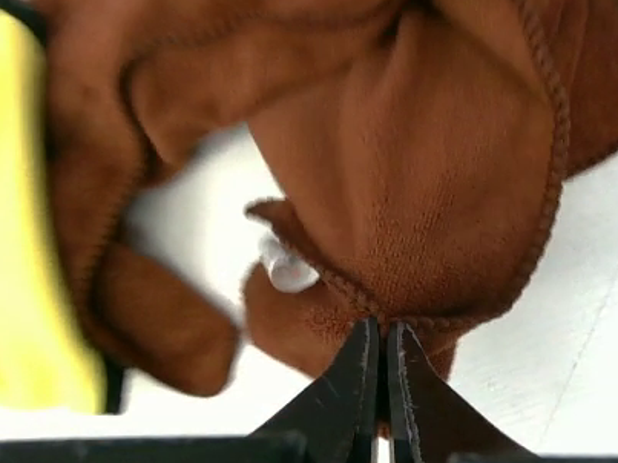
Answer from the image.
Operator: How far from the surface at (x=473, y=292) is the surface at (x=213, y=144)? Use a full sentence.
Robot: The surface at (x=213, y=144) and the surface at (x=473, y=292) sit about 6.2 inches from each other.
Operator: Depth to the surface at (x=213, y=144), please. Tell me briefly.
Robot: The depth of the surface at (x=213, y=144) is 11.5 inches.
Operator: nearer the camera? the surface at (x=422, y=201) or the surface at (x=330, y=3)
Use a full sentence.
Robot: Out of the surface at (x=422, y=201) and the surface at (x=330, y=3), closest to the camera is the surface at (x=422, y=201).
